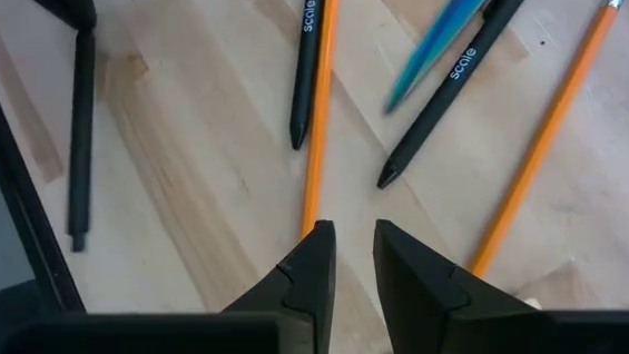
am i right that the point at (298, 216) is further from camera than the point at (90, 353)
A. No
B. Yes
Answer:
B. Yes
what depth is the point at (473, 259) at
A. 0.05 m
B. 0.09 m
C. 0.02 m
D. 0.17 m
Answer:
D. 0.17 m
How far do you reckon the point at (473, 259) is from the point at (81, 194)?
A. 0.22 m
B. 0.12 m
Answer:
A. 0.22 m
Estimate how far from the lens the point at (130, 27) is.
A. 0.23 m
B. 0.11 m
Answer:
A. 0.23 m
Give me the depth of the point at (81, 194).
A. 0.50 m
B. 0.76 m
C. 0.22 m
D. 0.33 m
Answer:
C. 0.22 m
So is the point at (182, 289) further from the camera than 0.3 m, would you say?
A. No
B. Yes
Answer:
A. No
